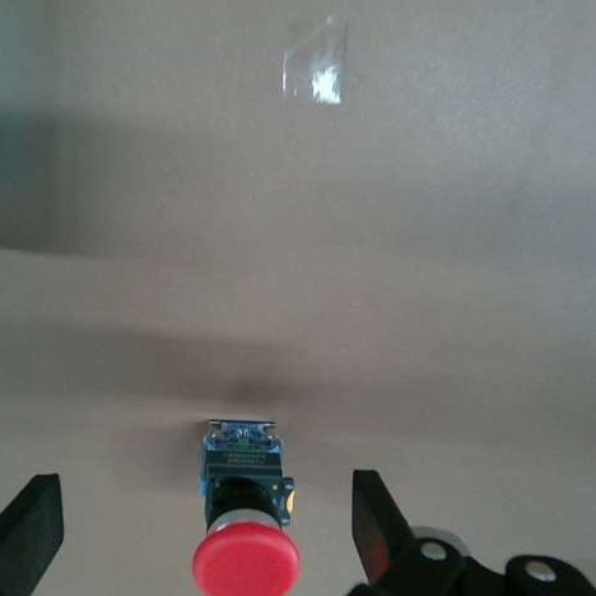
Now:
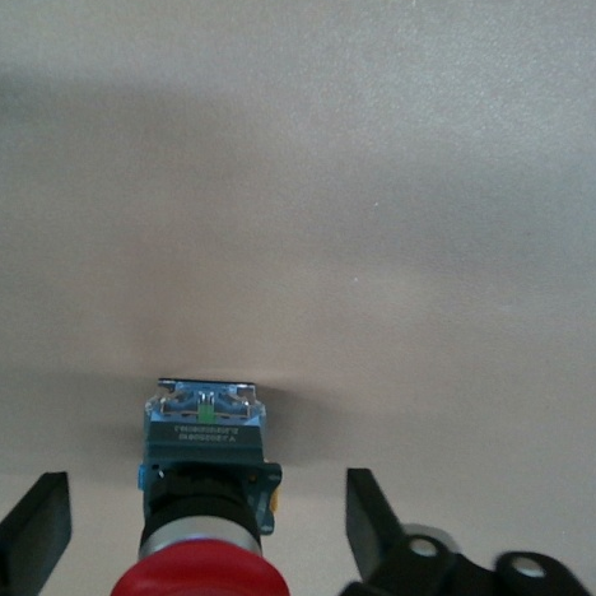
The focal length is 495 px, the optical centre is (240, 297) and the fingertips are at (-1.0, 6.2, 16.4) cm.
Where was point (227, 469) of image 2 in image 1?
[259, 481]
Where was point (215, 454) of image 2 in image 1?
[251, 471]
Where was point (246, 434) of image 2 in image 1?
[271, 459]
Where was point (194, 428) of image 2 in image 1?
[236, 454]
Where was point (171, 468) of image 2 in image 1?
[223, 480]
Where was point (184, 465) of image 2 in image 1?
[231, 479]
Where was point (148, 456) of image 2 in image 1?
[208, 473]
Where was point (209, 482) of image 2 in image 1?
[249, 489]
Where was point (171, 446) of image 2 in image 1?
[222, 467]
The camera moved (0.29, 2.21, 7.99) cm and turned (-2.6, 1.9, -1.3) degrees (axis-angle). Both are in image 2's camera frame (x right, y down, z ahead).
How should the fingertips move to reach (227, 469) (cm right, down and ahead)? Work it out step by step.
Same point in image 1: (259, 481)
Lens distortion: small
Without the rotation = (259, 481) rotated by (2.6, -1.9, 1.3) degrees = (239, 456)
Disparity in y = 456 - 469 = -13 px
Pixels from centre = 456 - 297 = 159 px
Depth = (focal length * move down - pixels from centre * move ahead) / disparity = (495 * 2.21 - 159 * 7.99) / (-13) = (1093.95 - 1270.41) / (-13) = -176.46 / (-13) = 13.6 cm
Right of the camera = (x - centre x) * depth / focal length = (227 - 240) * 13.6 / 495 = -0.4 cm
Down from the camera = (y - centre y) * depth / focal length = (469 - 297) * 13.6 / 495 = 4.7 cm
Offset = (right, down, depth) - fingertips = (-0.4, 4.7, 13.6) - (-1.0, 6.2, 16.4) = (0.6, -1.5, -2.8) cm
Would the fingertips close on that exact spot? maybe
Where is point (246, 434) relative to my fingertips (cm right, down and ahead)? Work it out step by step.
Same point in image 1: (271, 459)
Lens distortion: small
Without the rotation = (271, 459) rotated by (2.6, -1.9, 1.3) degrees = (251, 435)
Disparity in x = 251 - 246 = 5 px, too small to triangulate
Depth by eye ~ 15.6 cm
Right of the camera = (x - centre x) * depth / focal length = (246 - 240) * 15.6 / 495 = 0.2 cm
Down from the camera = (y - centre y) * depth / focal length = (434 - 297) * 15.6 / 495 = 4.3 cm
Offset = (right, down, depth) - fingertips = (0.2, 4.3, 15.6) - (-1.0, 6.2, 16.4) = (1.2, -1.9, -0.8) cm
Would the fingertips close on that exact spot? no
